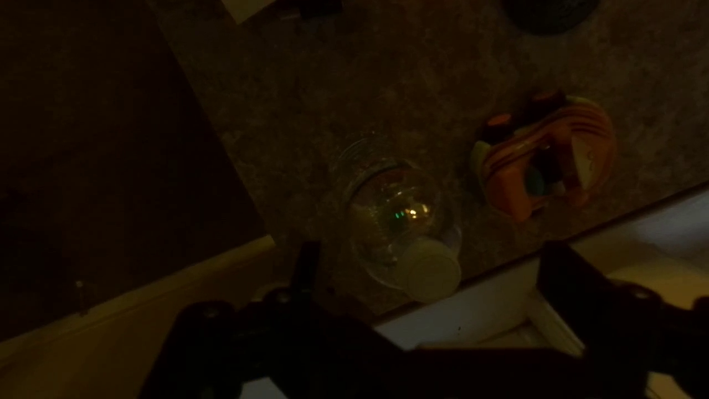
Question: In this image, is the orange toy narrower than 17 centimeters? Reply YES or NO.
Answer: YES

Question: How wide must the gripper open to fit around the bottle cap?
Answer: 3 centimeters

